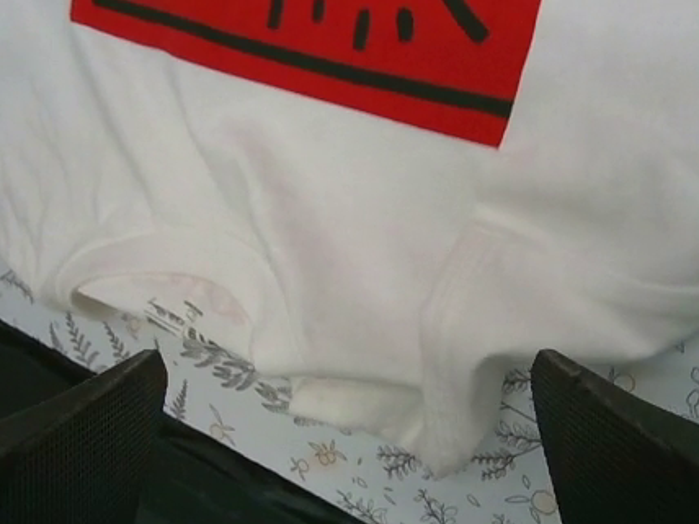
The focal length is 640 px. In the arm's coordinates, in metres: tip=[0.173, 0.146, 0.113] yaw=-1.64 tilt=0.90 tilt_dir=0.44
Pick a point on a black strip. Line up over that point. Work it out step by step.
Black strip: pixel (474, 28)
Spot straight below the gripper: (487, 309)
Offset right in the image: about -0.008 m
Offset up in the image: about 0.099 m
Image right, in the arm's axes = (cos(yaw), sin(yaw)) = (cos(-1.64), sin(-1.64)) = (-0.069, -0.998)
Image up, in the arm's axes = (-sin(yaw), cos(yaw)) = (0.998, -0.069)
Move = offset right * image right + offset up * image up = -0.008 * (-0.069, -0.998) + 0.099 * (0.998, -0.069) = (0.099, 0.001) m
Target = tip + move = (0.173, 0.146) + (0.099, 0.001) = (0.272, 0.147) m
Length of the move = sqrt(0.099^2 + 0.001^2) = 0.099 m
Already lined up (within 0.02 m)? 0.099 >= 0.02, so no
